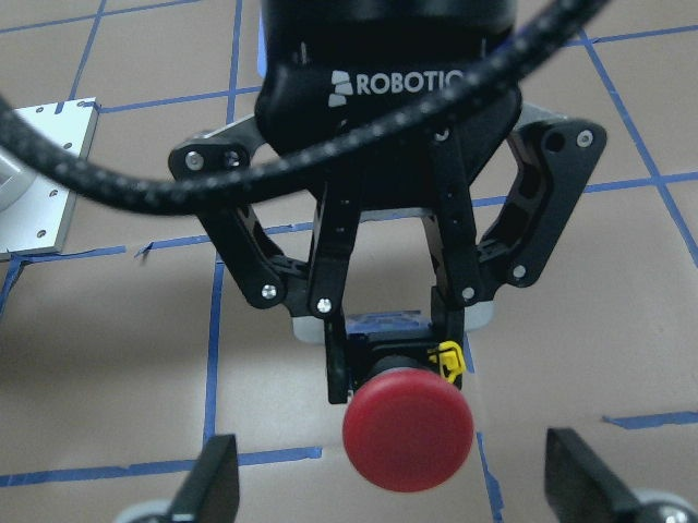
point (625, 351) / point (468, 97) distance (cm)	41.5
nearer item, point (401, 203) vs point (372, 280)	point (401, 203)
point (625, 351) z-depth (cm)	45.1
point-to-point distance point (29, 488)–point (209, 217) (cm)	43.3
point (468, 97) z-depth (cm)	11.7
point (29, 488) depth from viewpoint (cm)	44.7
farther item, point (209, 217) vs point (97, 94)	point (97, 94)
